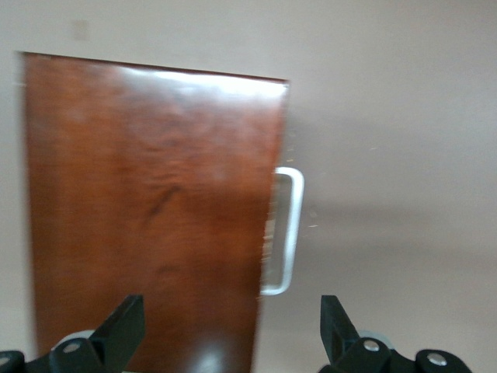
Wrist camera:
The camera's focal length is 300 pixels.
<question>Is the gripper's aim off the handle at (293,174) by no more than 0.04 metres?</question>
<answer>Nope.</answer>
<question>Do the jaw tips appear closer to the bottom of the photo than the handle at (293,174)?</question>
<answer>Yep.</answer>
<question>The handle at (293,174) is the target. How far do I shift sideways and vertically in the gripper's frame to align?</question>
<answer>0.083 metres right, 0.057 metres up.</answer>
